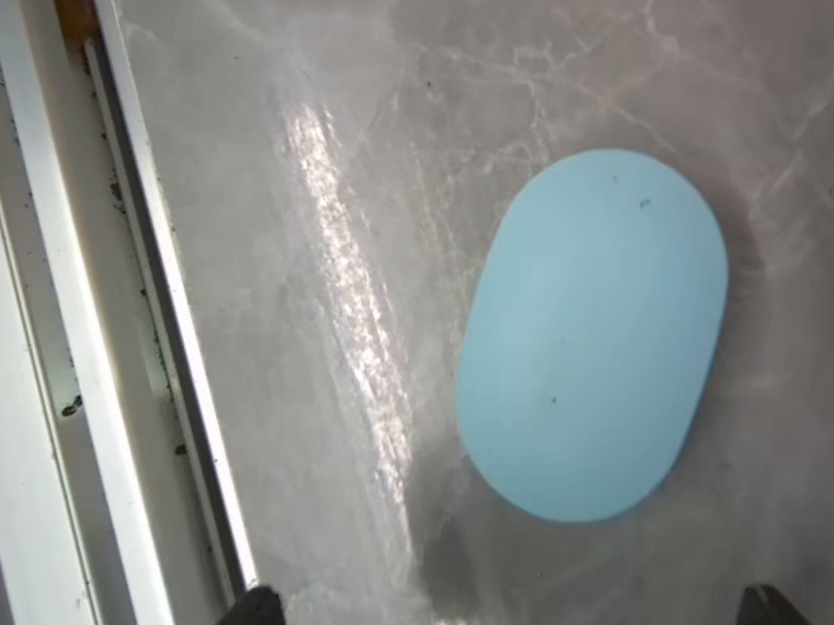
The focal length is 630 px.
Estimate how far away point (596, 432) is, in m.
0.10
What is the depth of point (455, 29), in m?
0.14
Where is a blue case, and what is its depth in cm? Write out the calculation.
Pixel: (590, 337)
Edges: (472, 303), (711, 369)
Size in the image = √((711 − 472)² + (369 − 303)²) = 248 px
Real size ≈ 4.0 cm
Distance = focal length × real size / size in the image = 630 × 4.0 / 248 = 10.2 cm
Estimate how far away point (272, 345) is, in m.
0.14
